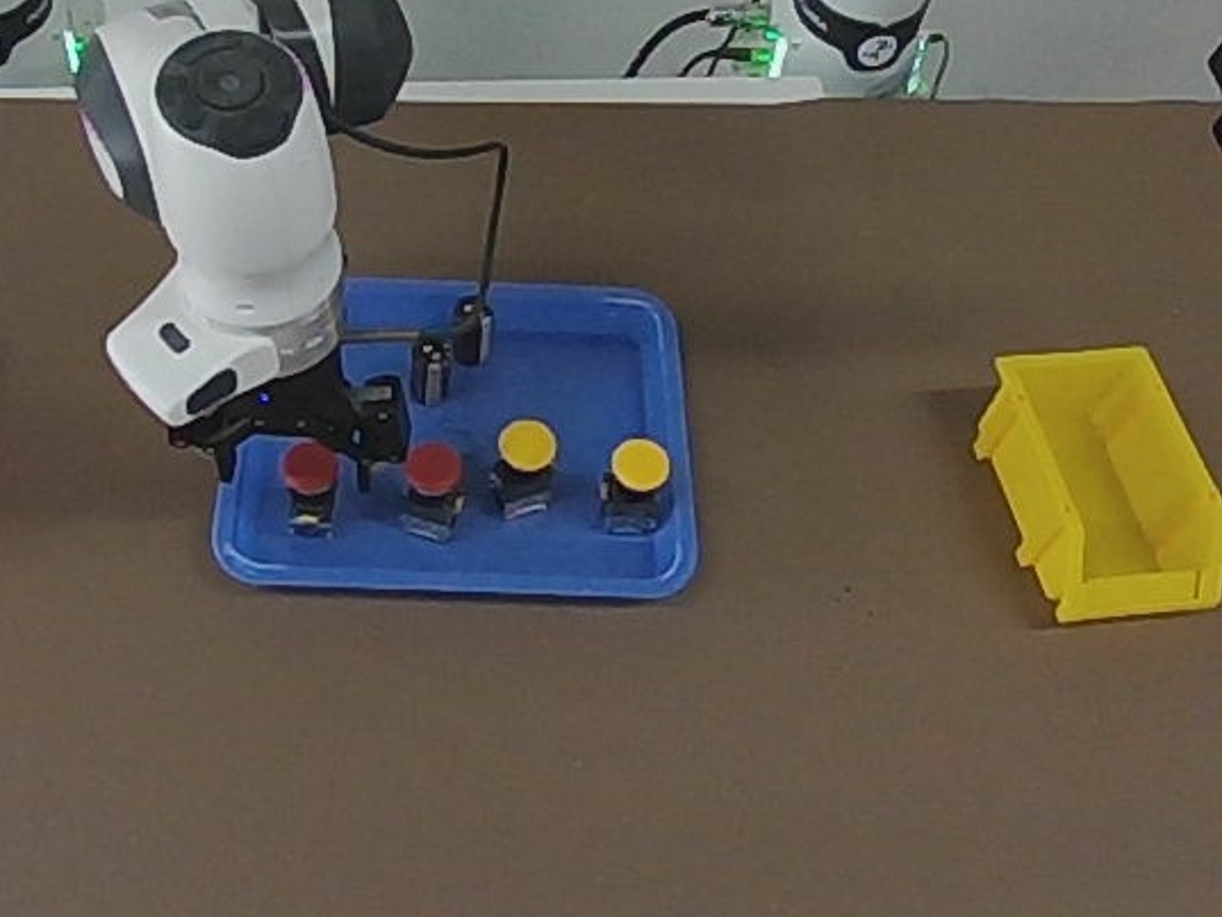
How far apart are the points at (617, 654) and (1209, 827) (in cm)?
38.1
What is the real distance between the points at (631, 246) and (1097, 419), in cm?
37.6
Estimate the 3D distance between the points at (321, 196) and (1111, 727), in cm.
63.8
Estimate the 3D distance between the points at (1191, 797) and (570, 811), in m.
0.40
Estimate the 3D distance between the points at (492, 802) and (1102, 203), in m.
0.74
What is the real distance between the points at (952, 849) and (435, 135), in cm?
69.2
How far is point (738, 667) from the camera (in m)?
0.94
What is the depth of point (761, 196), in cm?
118.6
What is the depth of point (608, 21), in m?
1.99
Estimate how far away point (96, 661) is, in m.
0.93
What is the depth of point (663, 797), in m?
0.89
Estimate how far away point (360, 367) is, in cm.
107.3
